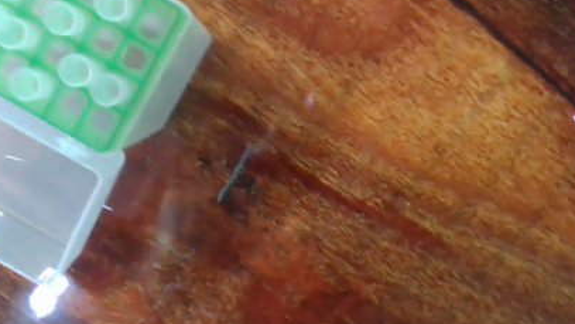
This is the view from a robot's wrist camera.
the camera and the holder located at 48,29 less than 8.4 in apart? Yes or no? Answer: no
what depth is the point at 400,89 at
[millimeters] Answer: 446 mm
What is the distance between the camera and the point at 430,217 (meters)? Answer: 0.455 m
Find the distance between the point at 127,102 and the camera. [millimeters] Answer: 316 mm
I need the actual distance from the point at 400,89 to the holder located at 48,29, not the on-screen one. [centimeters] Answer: 23.9 cm
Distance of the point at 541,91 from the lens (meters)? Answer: 0.444 m
